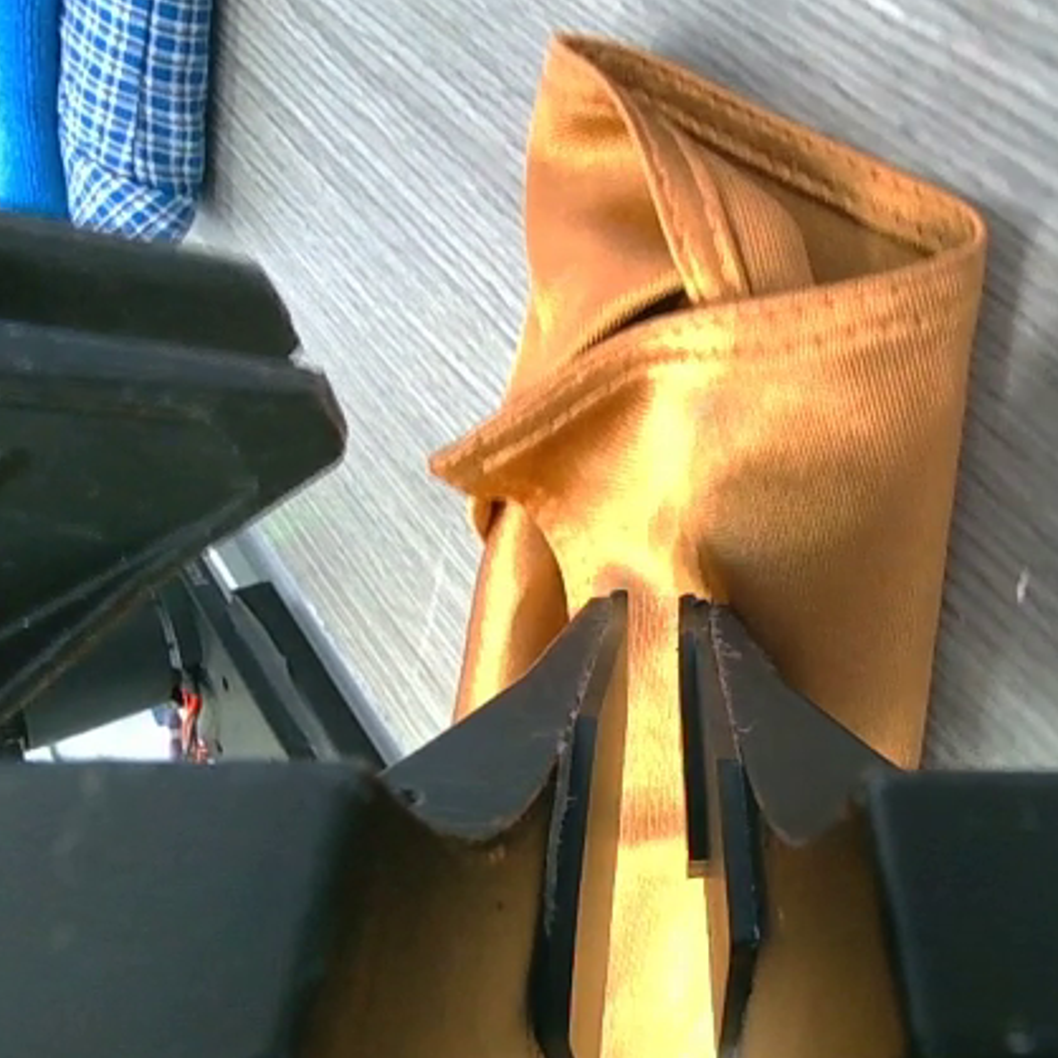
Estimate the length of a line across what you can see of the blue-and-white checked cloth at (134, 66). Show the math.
Real size ~ 3.7 cm
Edge pixels: (61, 63), (208, 70)
Apparent size = sqrt((208 - 61)**2 + (70 - 63)**2) = 147 px
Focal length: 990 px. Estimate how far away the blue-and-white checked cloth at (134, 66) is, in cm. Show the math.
Depth = focal length * real size / apparent size = 990 * 3.7 / 147 = 24.9 cm
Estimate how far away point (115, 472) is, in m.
0.108
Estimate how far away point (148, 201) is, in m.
0.265
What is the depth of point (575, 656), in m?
0.115
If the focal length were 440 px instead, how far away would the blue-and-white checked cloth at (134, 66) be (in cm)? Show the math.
Depth = focal length * real size / apparent size = 440 * 3.7 / 147 = 11.1 cm
